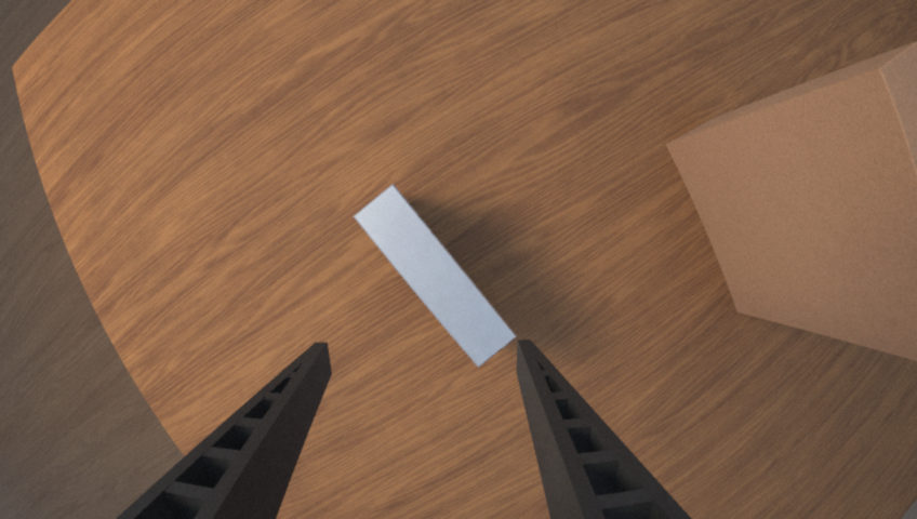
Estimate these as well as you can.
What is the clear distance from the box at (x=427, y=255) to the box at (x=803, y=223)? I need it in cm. 17.5 centimetres
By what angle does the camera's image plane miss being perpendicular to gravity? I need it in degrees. 4°
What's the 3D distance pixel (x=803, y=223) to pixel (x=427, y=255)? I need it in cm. 21.9 centimetres
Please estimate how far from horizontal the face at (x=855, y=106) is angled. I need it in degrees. 90°
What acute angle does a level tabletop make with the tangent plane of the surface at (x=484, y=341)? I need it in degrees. 0°
